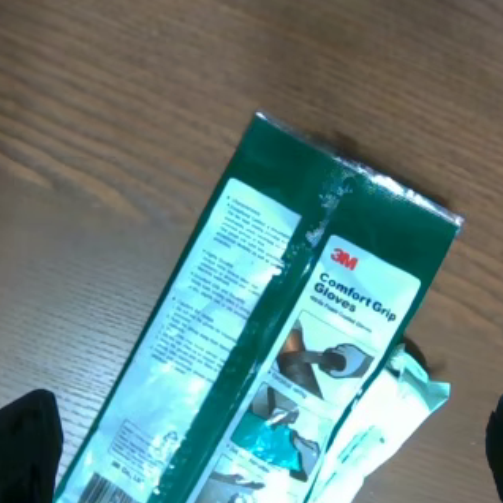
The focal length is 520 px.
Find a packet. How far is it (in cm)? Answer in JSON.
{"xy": [318, 245], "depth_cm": 29.9}
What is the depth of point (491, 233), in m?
0.331
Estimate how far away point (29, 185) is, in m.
0.309
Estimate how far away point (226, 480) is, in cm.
29.4
